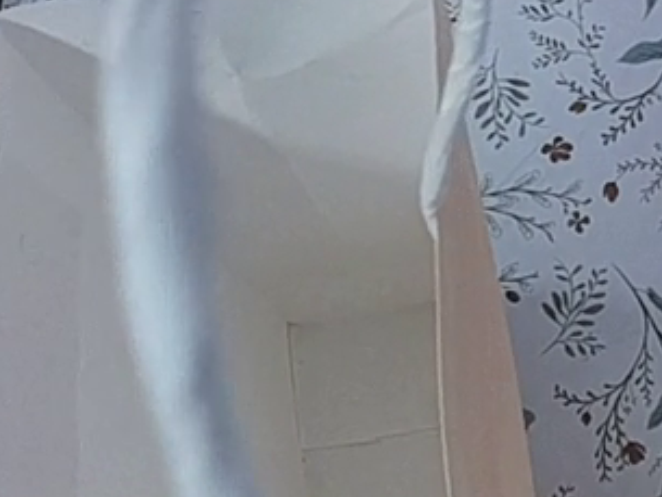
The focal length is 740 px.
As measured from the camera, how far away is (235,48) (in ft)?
0.613

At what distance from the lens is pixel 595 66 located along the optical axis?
0.418 meters

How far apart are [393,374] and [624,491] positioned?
13.0cm

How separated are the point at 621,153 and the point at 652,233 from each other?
0.051 meters

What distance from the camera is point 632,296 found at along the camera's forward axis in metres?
0.367

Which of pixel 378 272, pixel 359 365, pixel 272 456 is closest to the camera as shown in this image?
pixel 378 272

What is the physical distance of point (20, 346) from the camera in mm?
191

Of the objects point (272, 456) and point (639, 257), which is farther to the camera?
point (639, 257)

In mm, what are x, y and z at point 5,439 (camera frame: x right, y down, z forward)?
(-87, 51, 180)

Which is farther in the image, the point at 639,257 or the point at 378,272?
the point at 639,257

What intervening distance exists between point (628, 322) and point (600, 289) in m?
0.023

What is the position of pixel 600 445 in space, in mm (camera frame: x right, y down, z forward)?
(132, 101, 345)

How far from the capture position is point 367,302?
1.155 ft

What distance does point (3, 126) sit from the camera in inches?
7.57

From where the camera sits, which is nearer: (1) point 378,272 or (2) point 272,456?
(1) point 378,272

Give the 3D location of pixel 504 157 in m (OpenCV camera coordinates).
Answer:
(0.098, -0.052, 0.410)

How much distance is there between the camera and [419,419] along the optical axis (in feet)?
1.169

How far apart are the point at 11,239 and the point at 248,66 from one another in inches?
3.19

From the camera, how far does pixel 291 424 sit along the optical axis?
363mm

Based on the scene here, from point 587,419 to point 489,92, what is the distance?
199 millimetres

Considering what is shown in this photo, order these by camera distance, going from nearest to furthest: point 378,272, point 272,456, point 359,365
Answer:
point 378,272 < point 272,456 < point 359,365

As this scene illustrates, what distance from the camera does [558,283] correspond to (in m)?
0.379
